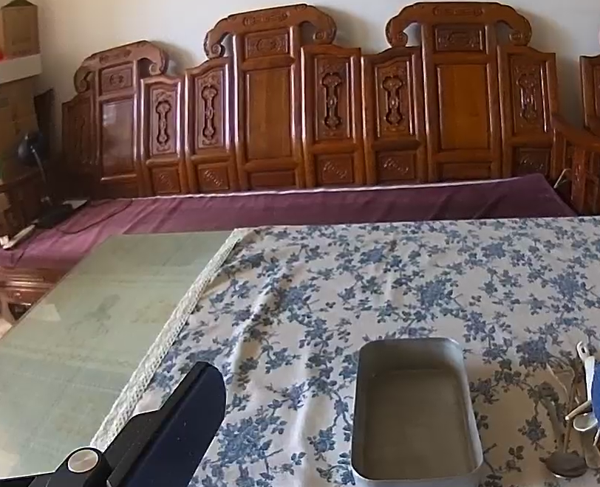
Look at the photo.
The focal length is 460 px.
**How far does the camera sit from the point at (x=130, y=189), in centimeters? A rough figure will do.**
187 cm

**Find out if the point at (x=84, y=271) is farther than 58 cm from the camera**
Yep

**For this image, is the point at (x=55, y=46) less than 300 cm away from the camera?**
Yep

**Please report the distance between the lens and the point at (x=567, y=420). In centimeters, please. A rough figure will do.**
42 cm

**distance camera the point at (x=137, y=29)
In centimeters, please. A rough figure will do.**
173 cm

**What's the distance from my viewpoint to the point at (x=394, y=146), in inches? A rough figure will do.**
61 in

